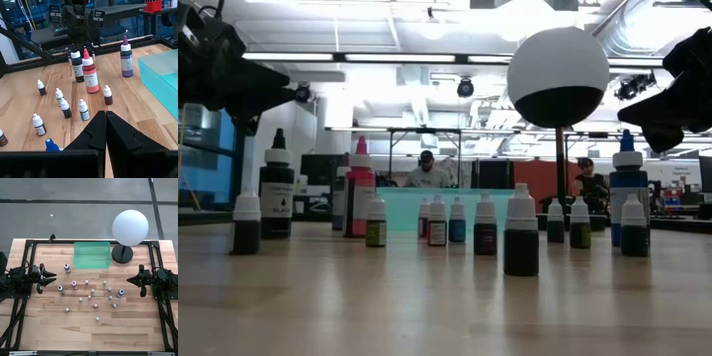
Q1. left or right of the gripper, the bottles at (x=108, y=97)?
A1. right

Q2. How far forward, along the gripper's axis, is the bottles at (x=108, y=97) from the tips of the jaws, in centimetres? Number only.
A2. 24.8

